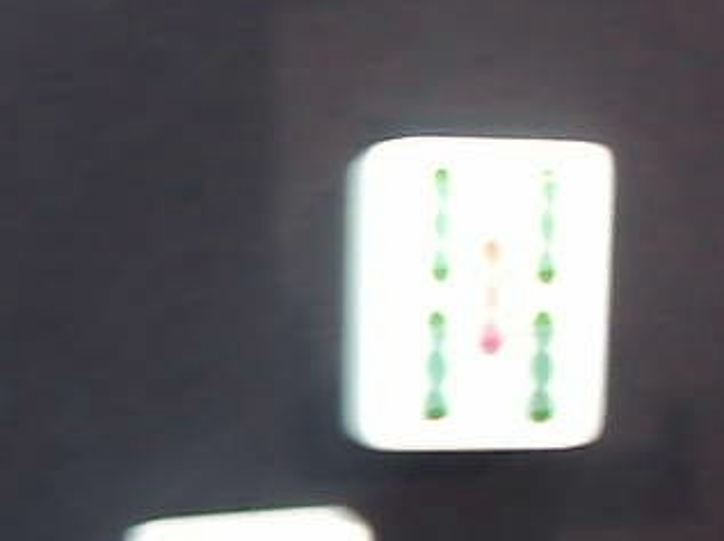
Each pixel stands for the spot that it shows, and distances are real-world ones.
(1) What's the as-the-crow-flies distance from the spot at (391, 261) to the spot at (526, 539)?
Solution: 55mm
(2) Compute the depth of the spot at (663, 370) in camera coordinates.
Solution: 175mm
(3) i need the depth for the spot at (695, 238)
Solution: 178mm
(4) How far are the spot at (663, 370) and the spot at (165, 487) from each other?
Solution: 84mm
